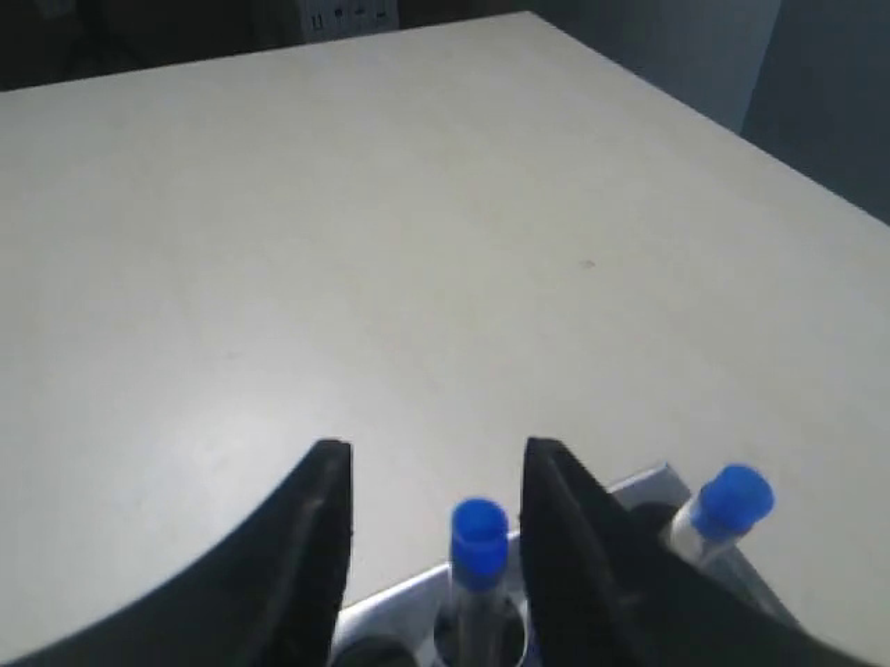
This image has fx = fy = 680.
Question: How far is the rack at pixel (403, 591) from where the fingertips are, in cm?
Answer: 5.7 centimeters

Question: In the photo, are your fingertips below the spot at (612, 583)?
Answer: no

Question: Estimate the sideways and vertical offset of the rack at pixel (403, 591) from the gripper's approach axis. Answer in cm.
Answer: left: 0.8 centimeters / down: 4.9 centimeters

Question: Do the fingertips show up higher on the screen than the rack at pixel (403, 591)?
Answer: yes

